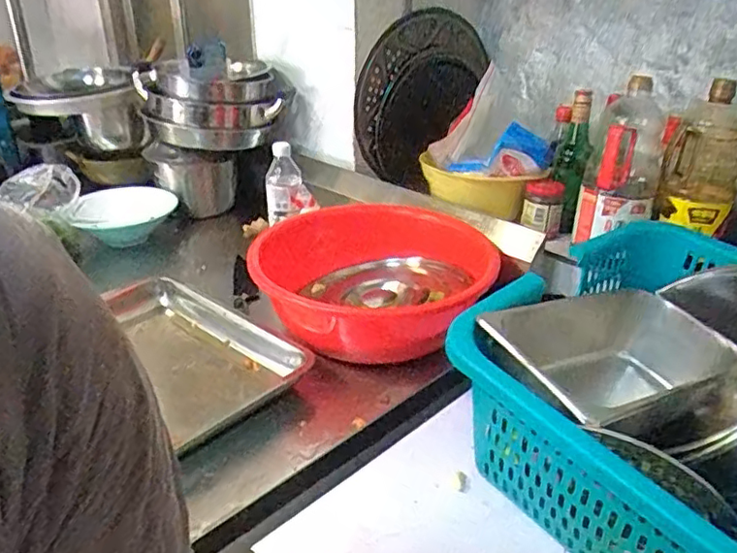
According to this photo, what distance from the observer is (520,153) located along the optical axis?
1.098 meters

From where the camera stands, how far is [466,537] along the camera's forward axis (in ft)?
2.298

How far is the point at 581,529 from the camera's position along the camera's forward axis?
0.615 meters

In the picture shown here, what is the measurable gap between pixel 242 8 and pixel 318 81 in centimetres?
33.4

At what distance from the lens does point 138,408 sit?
268 millimetres

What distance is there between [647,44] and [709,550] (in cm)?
103.7

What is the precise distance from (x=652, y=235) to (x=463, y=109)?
390 millimetres

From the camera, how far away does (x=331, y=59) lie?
4.266 feet

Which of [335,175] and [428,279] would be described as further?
[335,175]

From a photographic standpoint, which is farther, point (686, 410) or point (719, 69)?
point (719, 69)

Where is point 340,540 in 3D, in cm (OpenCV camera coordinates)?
(-3.0, 29.2, 68.6)

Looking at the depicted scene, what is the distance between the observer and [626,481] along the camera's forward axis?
51.1cm

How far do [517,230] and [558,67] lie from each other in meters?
0.461

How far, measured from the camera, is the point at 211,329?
96.6 centimetres

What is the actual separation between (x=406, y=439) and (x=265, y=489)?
0.197 m

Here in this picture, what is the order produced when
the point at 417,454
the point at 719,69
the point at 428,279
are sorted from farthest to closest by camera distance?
the point at 719,69 > the point at 428,279 > the point at 417,454

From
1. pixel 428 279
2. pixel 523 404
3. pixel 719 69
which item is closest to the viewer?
pixel 523 404

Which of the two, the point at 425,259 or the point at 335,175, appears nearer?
the point at 425,259

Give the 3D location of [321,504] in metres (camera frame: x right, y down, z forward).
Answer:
(-0.055, 0.264, 0.722)

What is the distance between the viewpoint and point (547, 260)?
41.20 inches

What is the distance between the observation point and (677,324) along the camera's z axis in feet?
2.711

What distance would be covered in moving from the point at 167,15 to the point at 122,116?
419 mm

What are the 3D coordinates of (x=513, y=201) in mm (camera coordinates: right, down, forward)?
(263, -136, 1124)
